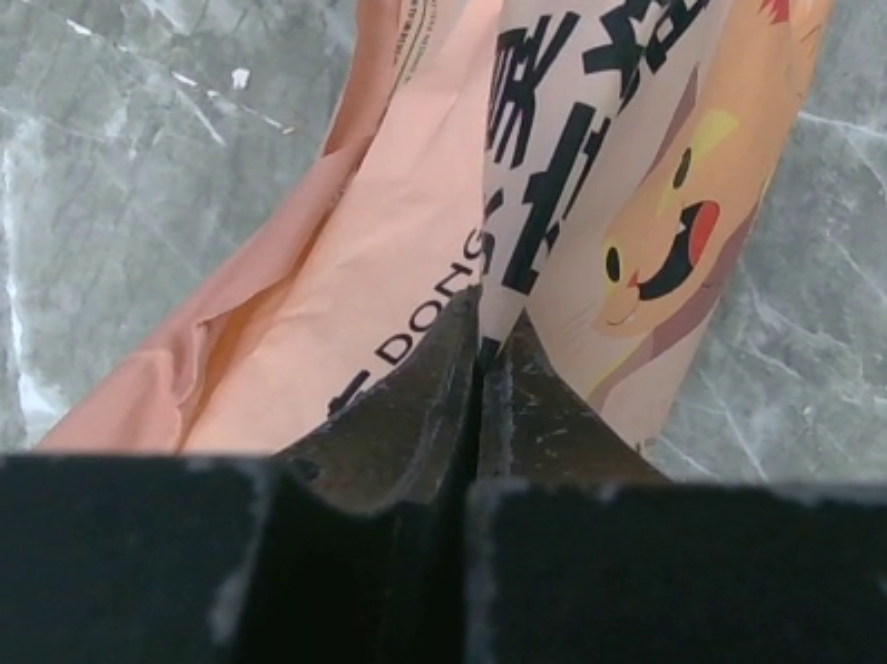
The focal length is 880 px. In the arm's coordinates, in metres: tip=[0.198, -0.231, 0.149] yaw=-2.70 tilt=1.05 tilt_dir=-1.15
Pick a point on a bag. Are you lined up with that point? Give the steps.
Bag: at (591, 34)
Spot straight below the gripper: (493, 336)
Offset right in the image ≈ 0.013 m
Offset up in the image ≈ 0.040 m
Image right, in the arm's axes = (cos(yaw), sin(yaw)) = (cos(-2.70), sin(-2.70)) = (-0.904, -0.427)
Image up, in the arm's axes = (-sin(yaw), cos(yaw)) = (0.427, -0.904)
Move = offset right × image right + offset up × image up = 0.013 × (-0.904, -0.427) + 0.040 × (0.427, -0.904) = (0.005, -0.042) m
New position = tip + move = (0.198, -0.231) + (0.005, -0.042) = (0.203, -0.273) m
Length of the move = √(0.005² + (-0.042)²) = 0.042 m
Lined up (within 0.02 m)? 0.042 ≥ 0.02, so no
